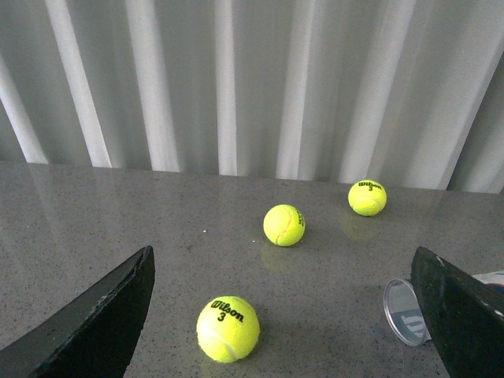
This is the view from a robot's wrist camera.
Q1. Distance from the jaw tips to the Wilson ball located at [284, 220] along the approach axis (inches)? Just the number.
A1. 12.7

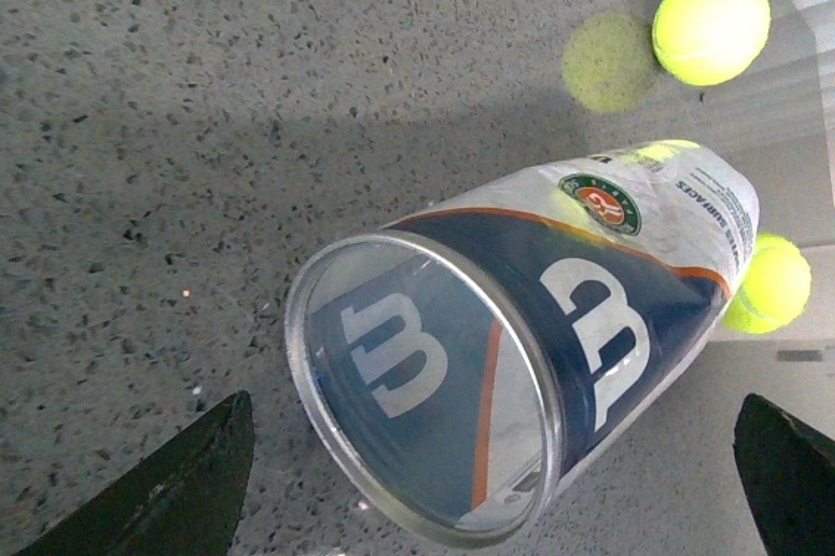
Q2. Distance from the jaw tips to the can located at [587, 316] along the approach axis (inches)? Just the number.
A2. 1.1

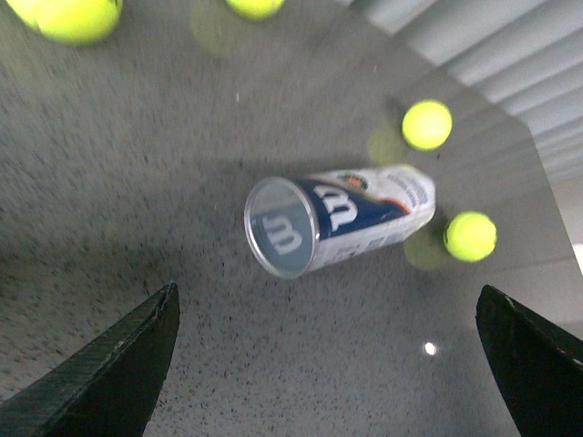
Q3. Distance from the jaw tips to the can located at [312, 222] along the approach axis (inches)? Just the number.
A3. 5.4

